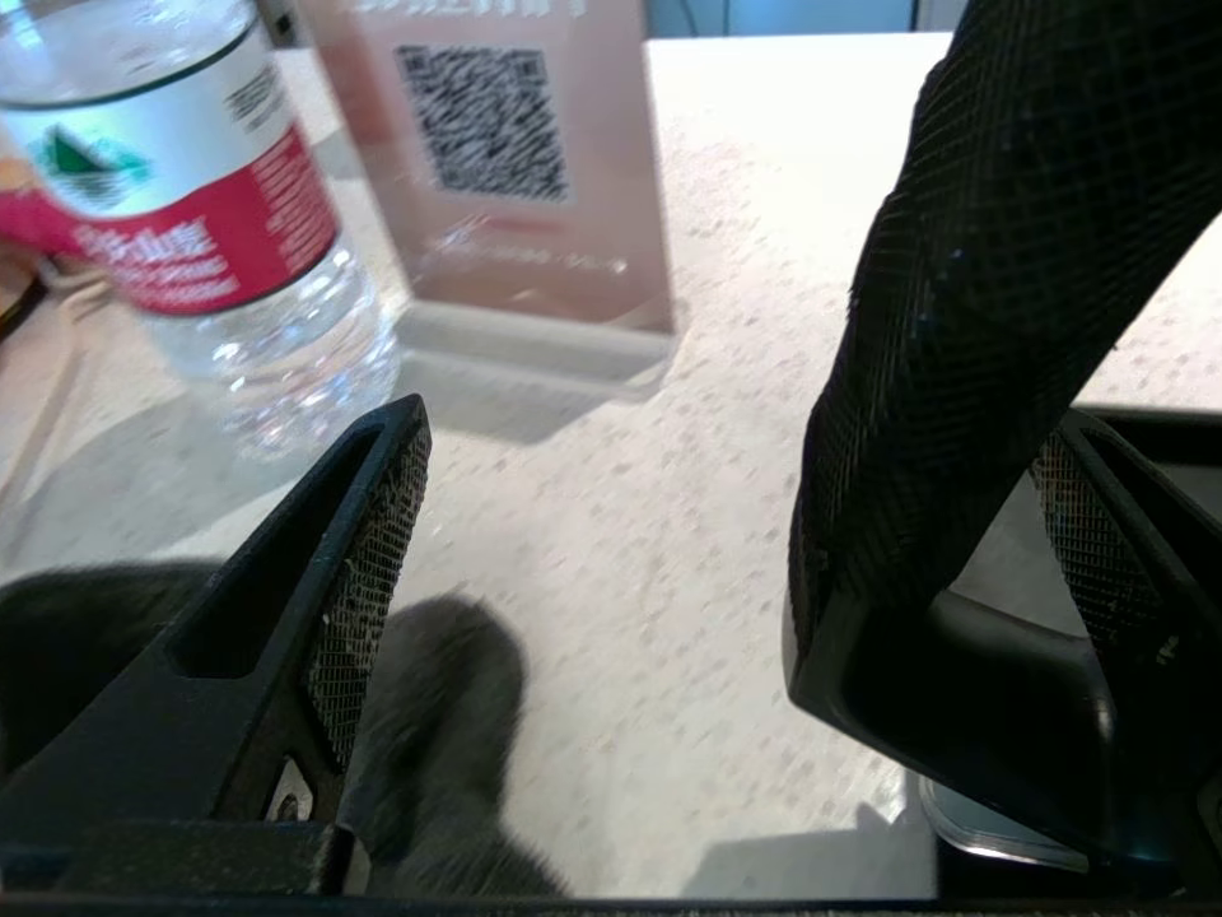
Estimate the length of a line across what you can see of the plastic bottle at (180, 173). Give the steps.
Actual size ~ 6.3 cm
Endpoints: (83, 246), (284, 97)
Apparent size = sqrt((284 - 83)**2 + (246 - 97)**2) = 250 px
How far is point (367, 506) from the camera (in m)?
0.101
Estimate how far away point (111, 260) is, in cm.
20.6
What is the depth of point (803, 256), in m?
0.306
